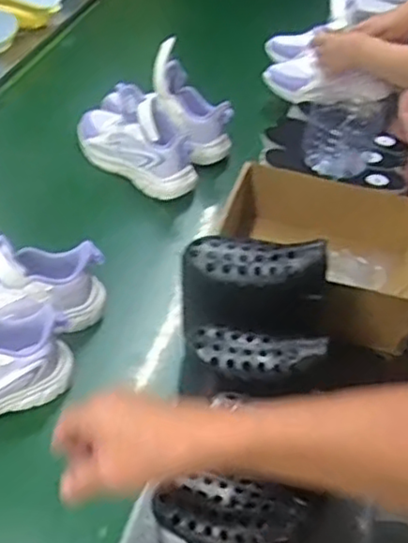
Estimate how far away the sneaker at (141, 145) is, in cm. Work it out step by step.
Edges: (108, 94), (183, 196)
Real size across the view ≈ 21.6 cm
Size in pixels = √((183 − 108)² + (196 − 94)²) = 127 px
Focal length ≈ 660 px
Distance = focal length × real size / size in pixels = 660 × 21.6 / 127 = 112.3 cm
